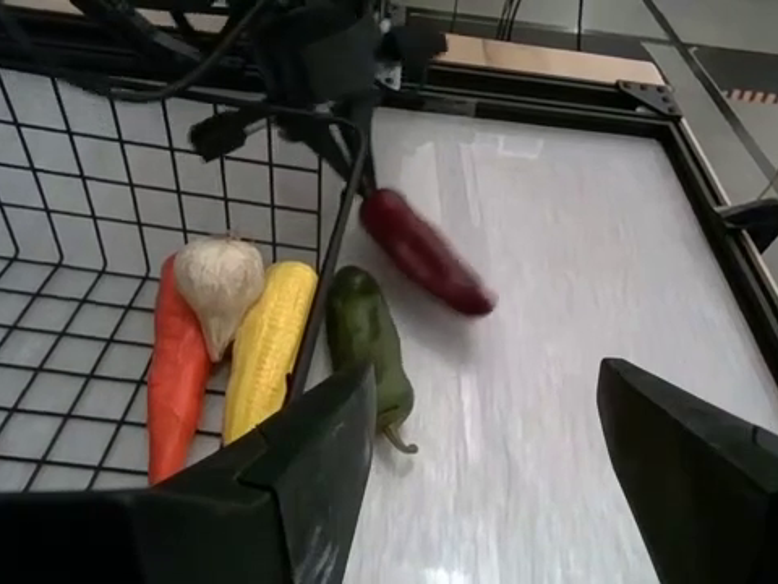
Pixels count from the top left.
Measure how far the yellow corn seen at (268, 338) is from the gripper's fingertips.
Answer: 0.221 meters
How far to go forward till I'm level with the green pepper seen at (359, 318)?
Answer: 0.205 meters
How far off are the gripper fingertips from the carrot seen at (179, 373)?
Answer: 0.236 meters
Lateral offset direction of the green pepper seen at (359, 318) relative to the TCP: left or right?
Answer: left
